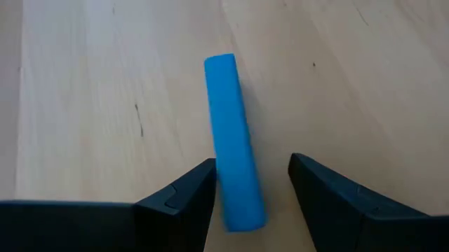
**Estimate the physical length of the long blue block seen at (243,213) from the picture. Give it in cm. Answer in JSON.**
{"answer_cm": 7}

